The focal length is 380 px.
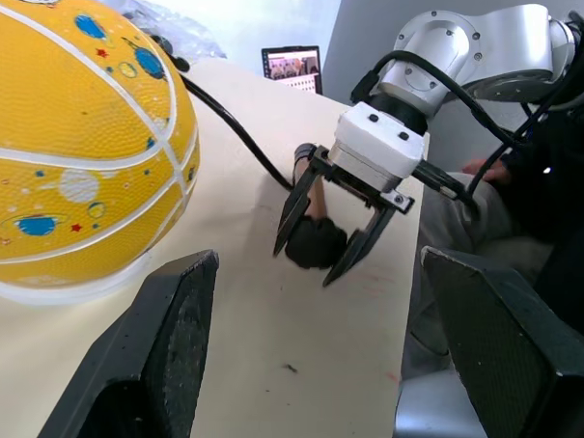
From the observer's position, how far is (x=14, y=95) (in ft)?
0.500

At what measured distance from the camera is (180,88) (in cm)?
21.6

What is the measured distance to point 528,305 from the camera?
65 mm

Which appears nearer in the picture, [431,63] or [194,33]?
[431,63]

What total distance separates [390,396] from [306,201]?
0.139 meters

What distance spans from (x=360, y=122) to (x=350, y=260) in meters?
0.101

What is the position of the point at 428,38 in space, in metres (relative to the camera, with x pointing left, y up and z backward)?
(-0.090, 0.119, -0.250)

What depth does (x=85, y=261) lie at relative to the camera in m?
0.200

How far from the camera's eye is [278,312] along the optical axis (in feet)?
0.870

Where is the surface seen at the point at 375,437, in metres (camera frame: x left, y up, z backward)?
(-0.047, -0.123, -0.213)

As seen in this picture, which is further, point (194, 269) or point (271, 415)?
point (271, 415)

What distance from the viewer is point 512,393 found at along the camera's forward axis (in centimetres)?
6.3

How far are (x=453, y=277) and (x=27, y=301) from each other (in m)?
0.244

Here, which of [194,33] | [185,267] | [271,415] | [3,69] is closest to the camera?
[185,267]

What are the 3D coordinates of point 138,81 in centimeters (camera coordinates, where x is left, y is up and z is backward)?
(7.5, 6.8, -18.6)

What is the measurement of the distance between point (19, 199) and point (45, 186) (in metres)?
0.011

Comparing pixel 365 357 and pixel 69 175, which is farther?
pixel 365 357

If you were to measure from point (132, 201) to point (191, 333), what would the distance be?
0.138 meters

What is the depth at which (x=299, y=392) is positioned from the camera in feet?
0.727

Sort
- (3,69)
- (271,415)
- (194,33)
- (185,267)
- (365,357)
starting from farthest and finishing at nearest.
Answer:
(194,33)
(365,357)
(271,415)
(3,69)
(185,267)

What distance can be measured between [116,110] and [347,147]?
0.126 metres

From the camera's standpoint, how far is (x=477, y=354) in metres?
0.074

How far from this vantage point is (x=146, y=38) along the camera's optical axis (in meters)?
0.204
